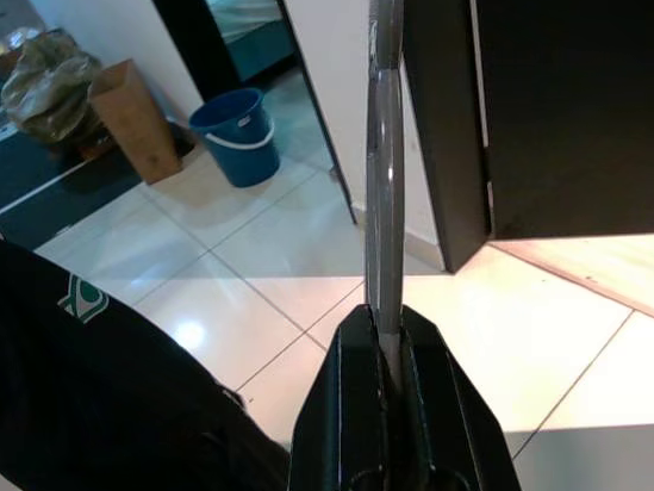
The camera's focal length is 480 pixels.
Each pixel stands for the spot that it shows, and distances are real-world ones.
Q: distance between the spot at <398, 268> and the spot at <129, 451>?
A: Approximately 31.8 centimetres.
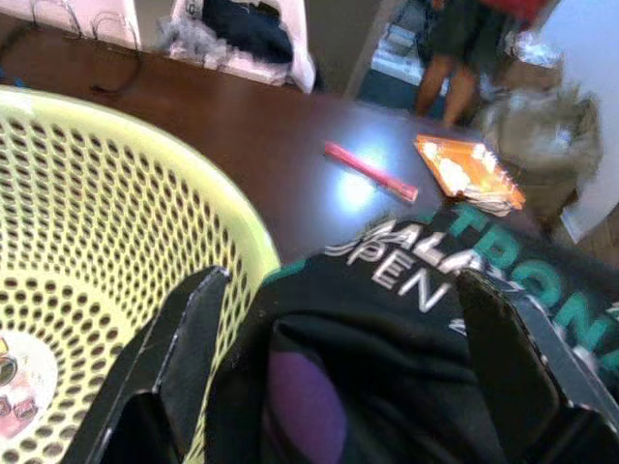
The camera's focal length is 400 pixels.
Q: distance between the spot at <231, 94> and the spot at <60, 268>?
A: Approximately 33.7 centimetres.
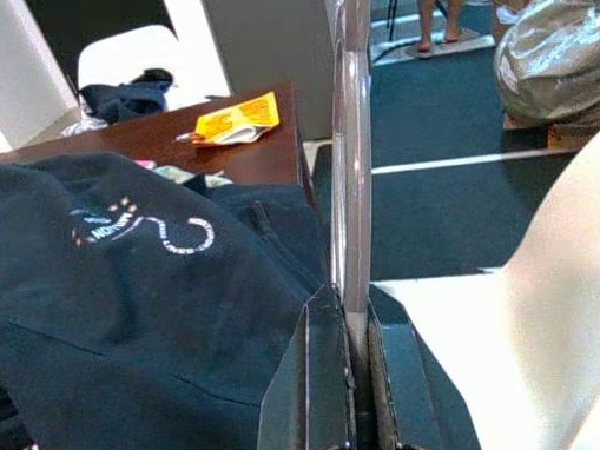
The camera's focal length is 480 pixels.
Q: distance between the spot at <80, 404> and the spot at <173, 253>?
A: Approximately 10.3 centimetres.
